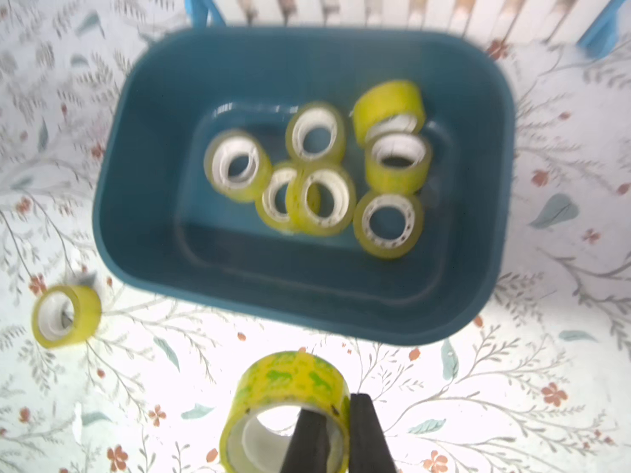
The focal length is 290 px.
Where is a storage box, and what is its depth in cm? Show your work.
Pixel: (117, 221)
Edge pixels: (112, 128), (509, 207)
Size in pixels = sqrt((509 - 112)**2 + (207 - 128)**2) = 405 px
Physical size ~ 24.6 cm
Distance = focal length * physical size / size in pixels = 290 * 24.6 / 405 = 17.6 cm
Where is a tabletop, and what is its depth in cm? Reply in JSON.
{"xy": [550, 397], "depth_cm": 19.0}
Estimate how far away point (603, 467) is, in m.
0.18
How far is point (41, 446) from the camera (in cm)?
24.2
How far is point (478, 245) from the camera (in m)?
0.16
